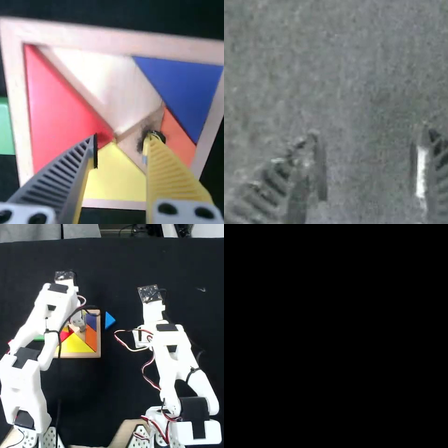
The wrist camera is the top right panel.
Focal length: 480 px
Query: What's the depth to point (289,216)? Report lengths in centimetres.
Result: 10.0 centimetres or so.
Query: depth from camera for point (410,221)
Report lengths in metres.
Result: I'd say 0.149 metres.
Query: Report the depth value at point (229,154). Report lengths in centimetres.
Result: The depth is 14.7 centimetres.
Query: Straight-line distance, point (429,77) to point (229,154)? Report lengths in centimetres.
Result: Somewhere around 6.3 centimetres.
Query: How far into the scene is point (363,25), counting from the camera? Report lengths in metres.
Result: Maybe 0.138 metres.
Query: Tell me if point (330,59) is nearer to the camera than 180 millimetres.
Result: yes
